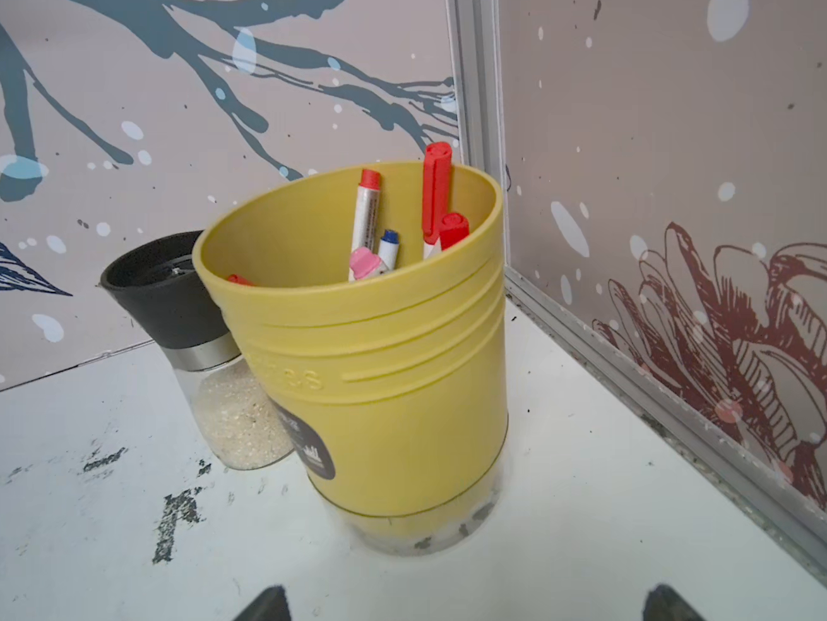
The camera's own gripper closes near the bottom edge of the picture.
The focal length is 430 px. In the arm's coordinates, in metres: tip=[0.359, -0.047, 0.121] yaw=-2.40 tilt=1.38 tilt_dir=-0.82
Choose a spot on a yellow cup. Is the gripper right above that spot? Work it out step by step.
Yellow cup: at (375, 360)
Where the gripper would land: below the picture
Gap right in the picture ≈ -0.026 m
Gap up in the picture ≈ 0.065 m
Picture right, in the arm's axes = (cos(yaw), sin(yaw)) = (cos(-2.40), sin(-2.40)) = (-0.737, -0.675)
Picture up, in the arm's axes = (-sin(yaw), cos(yaw)) = (0.675, -0.737)
Move = gap right * picture right + gap up * picture up = -0.026 * (-0.737, -0.675) + 0.065 * (0.675, -0.737) = (0.063, -0.030) m
Target = tip + move = (0.359, -0.047) + (0.063, -0.030) = (0.422, -0.077) m
Length of the move = sqrt(0.063^2 + (-0.030)^2) = 0.070 m
Lined up (within 0.02 m)? 0.070 >= 0.02, so no
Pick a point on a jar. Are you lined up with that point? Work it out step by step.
Jar: at (257, 444)
Where the gripper would land: below the picture
Gap right in the picture ≈ -0.135 m
Gap up in the picture ≈ 0.138 m
Picture right, in the arm's axes = (cos(yaw), sin(yaw)) = (cos(-2.40), sin(-2.40)) = (-0.737, -0.675)
Picture up, in the arm's axes = (-sin(yaw), cos(yaw)) = (0.675, -0.737)
Move = gap right * picture right + gap up * picture up = -0.135 * (-0.737, -0.675) + 0.138 * (0.675, -0.737) = (0.193, -0.011) m
Target = tip + move = (0.359, -0.047) + (0.193, -0.011) = (0.552, -0.058) m
Length of the move = sqrt(0.193^2 + (-0.011)^2) = 0.193 m
Lined up (within 0.02 m)? 0.193 >= 0.02, so no
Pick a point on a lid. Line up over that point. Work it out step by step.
Lid: at (190, 323)
Where the gripper would land: below the picture
Gap right in the picture ≈ -0.138 m
Gap up in the picture ≈ 0.138 m
Picture right, in the arm's axes = (cos(yaw), sin(yaw)) = (cos(-2.40), sin(-2.40)) = (-0.737, -0.675)
Picture up, in the arm's axes = (-sin(yaw), cos(yaw)) = (0.675, -0.737)
Move = gap right * picture right + gap up * picture up = -0.138 * (-0.737, -0.675) + 0.138 * (0.675, -0.737) = (0.195, -0.009) m
Target = tip + move = (0.359, -0.047) + (0.195, -0.009) = (0.554, -0.056) m
Length of the move = sqrt(0.195^2 + (-0.009)^2) = 0.195 m
Lined up before moving (within 0.02 m)? 0.195 >= 0.02, so no
